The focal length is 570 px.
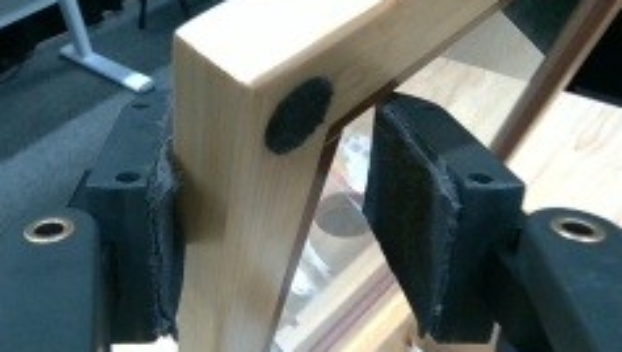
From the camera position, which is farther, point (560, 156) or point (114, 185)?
point (560, 156)

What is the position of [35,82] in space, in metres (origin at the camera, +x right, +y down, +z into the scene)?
(-0.988, -0.333, 1.914)

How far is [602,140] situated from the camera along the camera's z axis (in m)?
0.504

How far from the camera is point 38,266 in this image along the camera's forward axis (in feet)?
0.208

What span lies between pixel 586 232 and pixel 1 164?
69.82 inches

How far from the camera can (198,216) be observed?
88 millimetres

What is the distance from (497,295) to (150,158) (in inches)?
2.06

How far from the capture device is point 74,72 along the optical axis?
1.947 meters

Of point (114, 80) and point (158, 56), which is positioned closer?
point (114, 80)

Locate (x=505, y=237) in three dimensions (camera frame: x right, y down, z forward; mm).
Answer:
(26, 8, 83)

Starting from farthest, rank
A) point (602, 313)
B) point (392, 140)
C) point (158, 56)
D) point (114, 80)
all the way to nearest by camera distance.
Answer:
point (158, 56)
point (114, 80)
point (392, 140)
point (602, 313)

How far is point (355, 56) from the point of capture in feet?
0.268

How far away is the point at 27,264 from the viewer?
6.4cm

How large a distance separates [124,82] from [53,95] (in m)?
0.261

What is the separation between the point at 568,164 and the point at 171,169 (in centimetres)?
45.7

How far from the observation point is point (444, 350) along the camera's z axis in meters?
0.307

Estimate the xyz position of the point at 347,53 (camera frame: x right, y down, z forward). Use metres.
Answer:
(0.005, -0.017, 0.079)

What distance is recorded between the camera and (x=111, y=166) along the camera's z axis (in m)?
0.079

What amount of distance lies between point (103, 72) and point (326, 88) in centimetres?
196.9

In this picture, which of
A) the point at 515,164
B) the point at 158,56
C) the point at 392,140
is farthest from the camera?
the point at 158,56

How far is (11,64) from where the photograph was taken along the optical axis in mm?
2002

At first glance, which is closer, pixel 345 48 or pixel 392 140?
pixel 345 48
